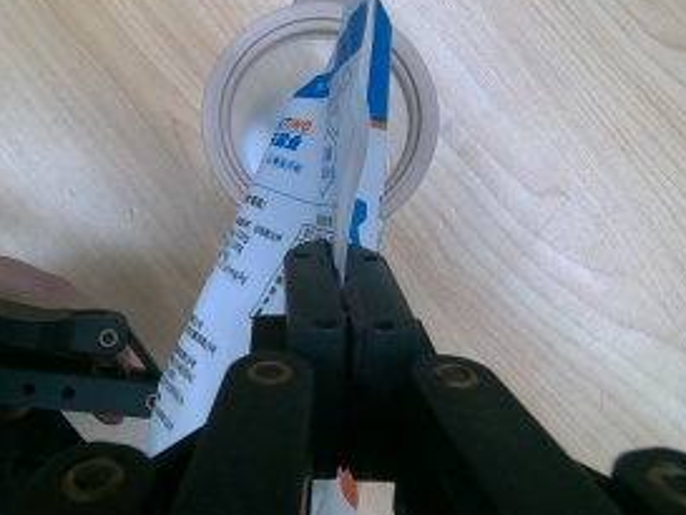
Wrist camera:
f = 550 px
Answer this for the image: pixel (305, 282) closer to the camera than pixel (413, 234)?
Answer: Yep.
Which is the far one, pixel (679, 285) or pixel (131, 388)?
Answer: Pixel (679, 285).
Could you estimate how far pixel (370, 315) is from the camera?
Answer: 86 millimeters.
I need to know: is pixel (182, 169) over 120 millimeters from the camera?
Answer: Yep.
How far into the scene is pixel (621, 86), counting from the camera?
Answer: 289 millimeters.
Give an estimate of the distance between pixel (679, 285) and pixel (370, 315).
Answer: 264 millimeters.
